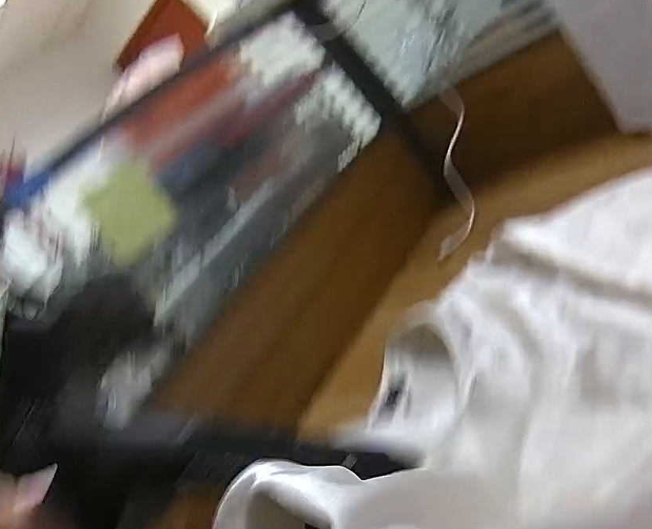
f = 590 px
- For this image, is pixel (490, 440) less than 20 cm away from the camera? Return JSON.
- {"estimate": false}
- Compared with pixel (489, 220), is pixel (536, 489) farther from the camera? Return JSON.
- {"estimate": false}
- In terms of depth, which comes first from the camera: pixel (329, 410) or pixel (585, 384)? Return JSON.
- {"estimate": "pixel (585, 384)"}
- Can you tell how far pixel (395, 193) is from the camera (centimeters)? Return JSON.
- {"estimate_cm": 75.8}
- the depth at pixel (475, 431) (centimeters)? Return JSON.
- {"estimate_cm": 38.8}
